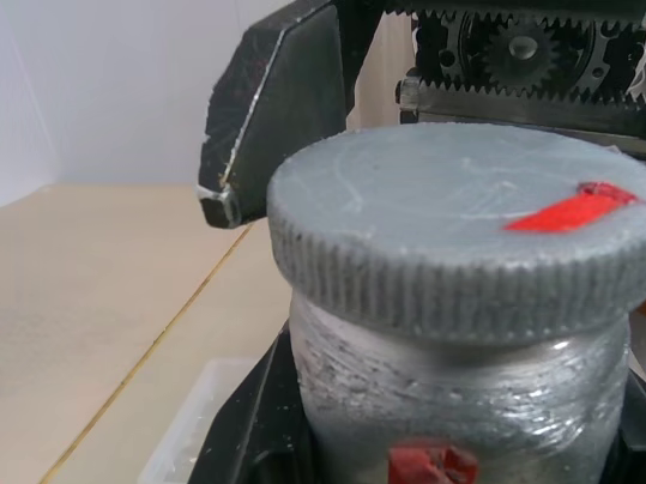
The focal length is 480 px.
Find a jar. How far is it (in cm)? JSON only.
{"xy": [444, 280], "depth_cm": 4.8}
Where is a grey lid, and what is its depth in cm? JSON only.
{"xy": [496, 282], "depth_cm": 4.8}
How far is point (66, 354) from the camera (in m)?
0.382
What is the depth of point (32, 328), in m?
0.415
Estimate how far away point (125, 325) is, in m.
0.415
